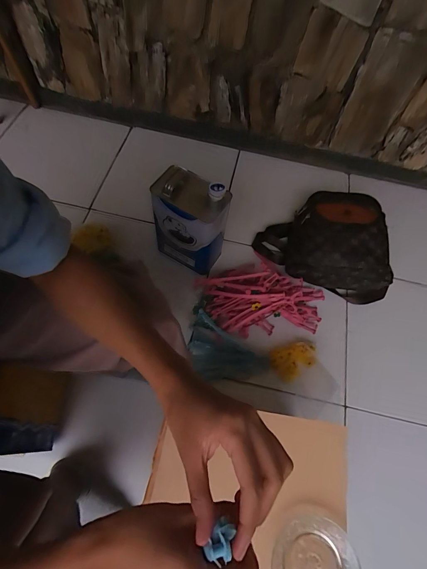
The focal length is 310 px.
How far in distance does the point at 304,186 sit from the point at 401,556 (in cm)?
98.6

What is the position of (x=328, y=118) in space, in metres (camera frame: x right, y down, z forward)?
(0.347, -0.501, 0.932)

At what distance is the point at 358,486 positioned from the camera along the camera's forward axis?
69.1 cm

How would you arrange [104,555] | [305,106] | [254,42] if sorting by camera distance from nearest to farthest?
[104,555] → [254,42] → [305,106]

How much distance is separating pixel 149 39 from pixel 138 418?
38.83 inches

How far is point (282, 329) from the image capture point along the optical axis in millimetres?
820

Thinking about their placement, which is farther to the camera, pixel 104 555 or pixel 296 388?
pixel 296 388

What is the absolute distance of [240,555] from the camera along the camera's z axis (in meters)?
0.201

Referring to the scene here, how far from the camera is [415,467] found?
71.5 cm

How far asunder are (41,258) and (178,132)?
89.9 cm

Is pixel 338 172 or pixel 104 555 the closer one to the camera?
pixel 104 555

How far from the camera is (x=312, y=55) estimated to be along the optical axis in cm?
79.9

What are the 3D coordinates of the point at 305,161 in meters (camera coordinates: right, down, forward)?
(0.317, -0.424, 1.064)

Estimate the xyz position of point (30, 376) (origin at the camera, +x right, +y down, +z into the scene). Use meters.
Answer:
(-0.302, 0.152, 0.509)

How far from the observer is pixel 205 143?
1.057 meters

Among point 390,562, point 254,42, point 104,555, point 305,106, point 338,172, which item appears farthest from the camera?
point 338,172

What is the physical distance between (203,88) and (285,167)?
0.357 metres

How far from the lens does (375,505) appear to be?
68.1 cm

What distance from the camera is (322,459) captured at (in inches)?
18.26

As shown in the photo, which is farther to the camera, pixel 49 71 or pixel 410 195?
pixel 410 195

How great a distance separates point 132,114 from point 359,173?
2.596 ft

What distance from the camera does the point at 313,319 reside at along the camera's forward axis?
2.636ft

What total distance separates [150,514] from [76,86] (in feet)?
3.833
